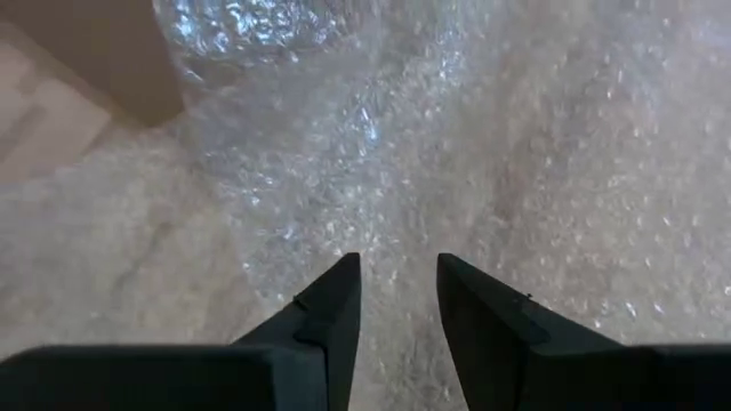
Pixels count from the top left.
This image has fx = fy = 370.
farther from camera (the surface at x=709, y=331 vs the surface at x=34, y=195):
The surface at x=34, y=195.
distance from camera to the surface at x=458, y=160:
187 millimetres.
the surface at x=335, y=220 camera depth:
186 millimetres.
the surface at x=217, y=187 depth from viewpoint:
203 millimetres.
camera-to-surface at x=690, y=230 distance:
161 millimetres.
